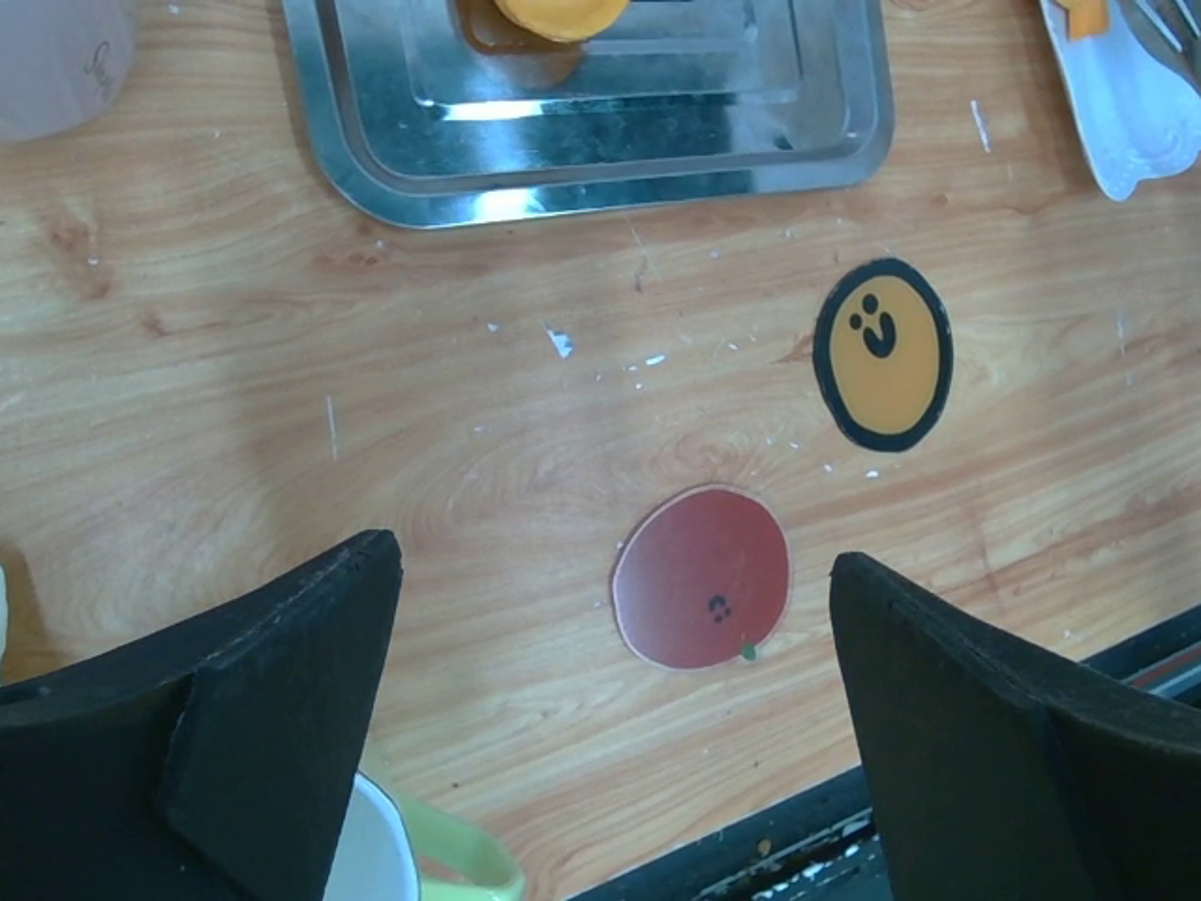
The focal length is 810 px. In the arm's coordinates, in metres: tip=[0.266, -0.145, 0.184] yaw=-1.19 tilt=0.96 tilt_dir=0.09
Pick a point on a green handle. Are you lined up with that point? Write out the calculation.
Green handle: at (455, 843)
Going straight down, the gripper lands at: (443, 514)
Gap right in the image ≈ -0.006 m
Gap up in the image ≈ -0.097 m
Image right, in the arm's axes = (cos(yaw), sin(yaw)) = (cos(-1.19), sin(-1.19)) = (0.372, -0.928)
Image up, in the arm's axes = (-sin(yaw), cos(yaw)) = (0.928, 0.372)
Move = gap right × image right + gap up × image up = -0.006 × (0.372, -0.928) + (-0.097) × (0.928, 0.372) = (-0.092, -0.031) m
Target = tip + move = (0.266, -0.145) + (-0.092, -0.031) = (0.174, -0.176) m
Distance to move = √((-0.092)² + (-0.031)²) = 0.097 m
Lined up (within 0.02 m)? 0.097 ≥ 0.02, so no
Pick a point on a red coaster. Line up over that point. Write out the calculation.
Red coaster: at (704, 558)
Going straight down, the gripper lands at: (443, 514)
Gap right in the image ≈ 0.114 m
Gap up in the image ≈ -0.019 m
Image right, in the arm's axes = (cos(yaw), sin(yaw)) = (cos(-1.19), sin(-1.19)) = (0.372, -0.928)
Image up, in the arm's axes = (-sin(yaw), cos(yaw)) = (0.928, 0.372)
Move = gap right × image right + gap up × image up = 0.114 × (0.372, -0.928) + (-0.019) × (0.928, 0.372) = (0.025, -0.113) m
Target = tip + move = (0.266, -0.145) + (0.025, -0.113) = (0.291, -0.258) m
Distance to move = √(0.025² + (-0.113)²) = 0.116 m
Already lined up (within 0.02 m)? 0.116 ≥ 0.02, so no
